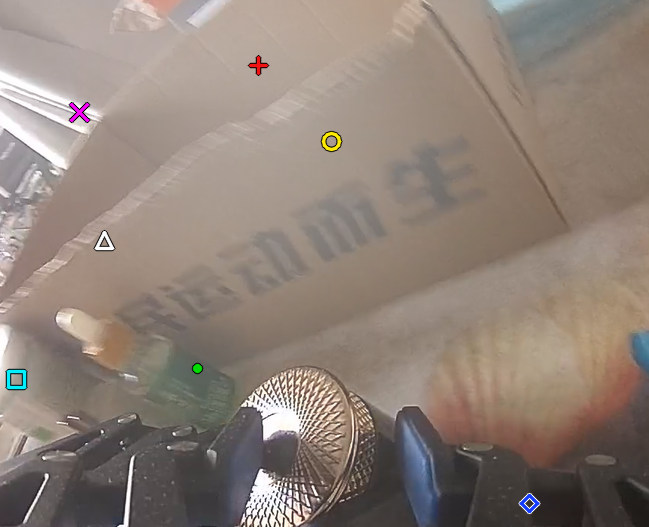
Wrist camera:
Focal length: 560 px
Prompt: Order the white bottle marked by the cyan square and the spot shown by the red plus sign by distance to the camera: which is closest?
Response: The white bottle marked by the cyan square

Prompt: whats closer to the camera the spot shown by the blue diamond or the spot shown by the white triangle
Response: The spot shown by the blue diamond

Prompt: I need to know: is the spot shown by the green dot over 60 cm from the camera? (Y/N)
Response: N

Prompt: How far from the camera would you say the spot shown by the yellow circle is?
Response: 18.0 cm

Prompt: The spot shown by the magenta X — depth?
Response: 138.0 cm

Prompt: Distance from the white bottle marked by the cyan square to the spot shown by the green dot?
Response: 11.0 cm

